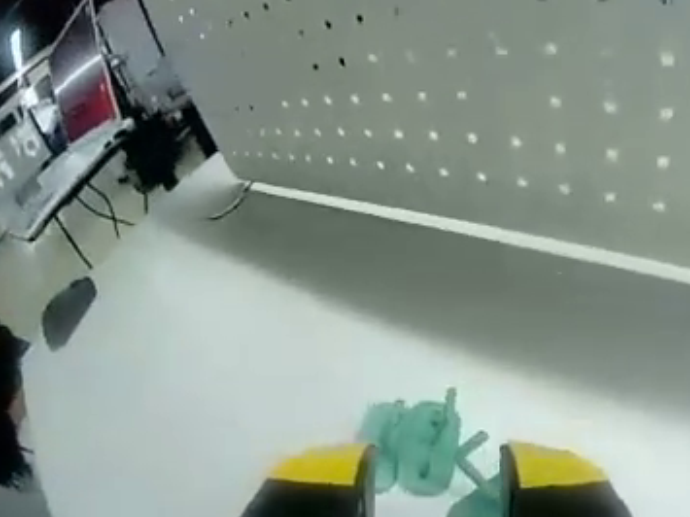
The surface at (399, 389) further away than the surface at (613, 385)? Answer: Yes
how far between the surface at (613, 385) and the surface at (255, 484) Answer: The distance is about 18.8 cm.
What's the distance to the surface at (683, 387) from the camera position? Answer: It's roughly 13.4 cm from the lens.
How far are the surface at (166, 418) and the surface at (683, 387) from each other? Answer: Roughly 31.0 cm in a straight line.
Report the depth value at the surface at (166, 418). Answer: 25.6 cm.
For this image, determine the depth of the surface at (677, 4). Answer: Estimated at 9.0 cm.
